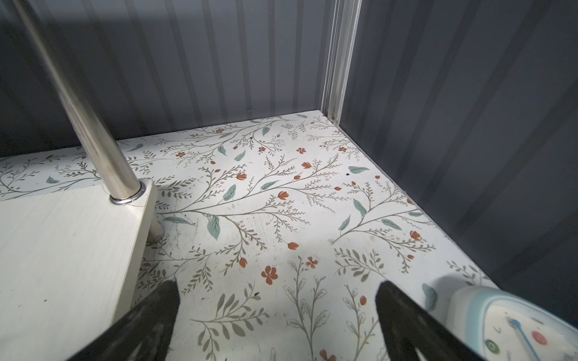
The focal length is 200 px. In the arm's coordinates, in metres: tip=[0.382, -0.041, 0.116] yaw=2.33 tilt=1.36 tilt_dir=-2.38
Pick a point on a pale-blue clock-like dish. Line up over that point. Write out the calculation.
Pale-blue clock-like dish: pixel (515, 325)
Spot straight below the gripper: (275, 355)
Error right in the picture ≈ 0.176 m
Error up in the picture ≈ 0.008 m
Picture right, in the arm's axes = (cos(yaw), sin(yaw)) = (cos(2.33), sin(2.33)) = (-0.688, 0.725)
Picture up, in the arm's axes = (-sin(yaw), cos(yaw)) = (-0.725, -0.688)
Move = error right × picture right + error up × picture up = 0.176 × (-0.688, 0.725) + 0.008 × (-0.725, -0.688) = (-0.127, 0.122) m
Target = tip + move = (0.382, -0.041) + (-0.127, 0.122) = (0.255, 0.081) m
Length of the move = √((-0.127)² + 0.122²) = 0.176 m
Already lined up (within 0.02 m)? 0.176 ≥ 0.02, so no
